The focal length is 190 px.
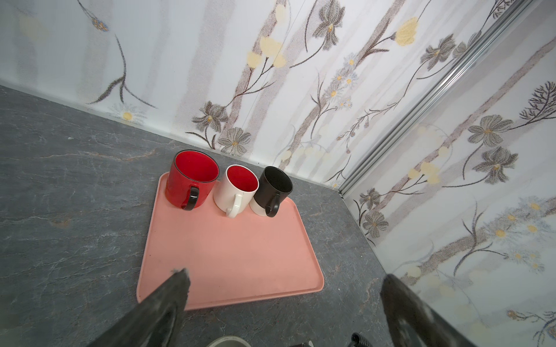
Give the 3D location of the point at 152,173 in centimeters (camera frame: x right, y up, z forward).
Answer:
(-28.8, -0.4, 42.2)

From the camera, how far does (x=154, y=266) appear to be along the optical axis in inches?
11.99

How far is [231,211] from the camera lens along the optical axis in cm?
40.7

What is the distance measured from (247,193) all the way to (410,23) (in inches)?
26.35

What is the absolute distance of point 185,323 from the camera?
0.283m

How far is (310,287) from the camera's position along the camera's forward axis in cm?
44.9

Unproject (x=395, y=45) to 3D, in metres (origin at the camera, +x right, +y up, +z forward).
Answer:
(0.349, 0.373, 0.612)

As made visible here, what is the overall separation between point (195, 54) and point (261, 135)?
28.6cm

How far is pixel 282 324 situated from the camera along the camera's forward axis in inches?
14.11

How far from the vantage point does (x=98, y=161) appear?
373mm

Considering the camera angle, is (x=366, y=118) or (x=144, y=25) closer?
(x=144, y=25)

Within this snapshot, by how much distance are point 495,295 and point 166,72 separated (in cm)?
102.9

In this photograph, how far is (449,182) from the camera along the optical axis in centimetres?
66.4

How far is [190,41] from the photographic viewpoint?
45.5cm

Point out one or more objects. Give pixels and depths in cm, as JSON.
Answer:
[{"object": "pink tray", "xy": [234, 258], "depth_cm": 39.2}]

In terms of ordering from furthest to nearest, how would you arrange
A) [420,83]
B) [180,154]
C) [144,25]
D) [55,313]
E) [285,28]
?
[420,83]
[285,28]
[144,25]
[180,154]
[55,313]

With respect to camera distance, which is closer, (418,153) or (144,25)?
(144,25)

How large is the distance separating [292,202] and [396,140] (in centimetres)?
54.3
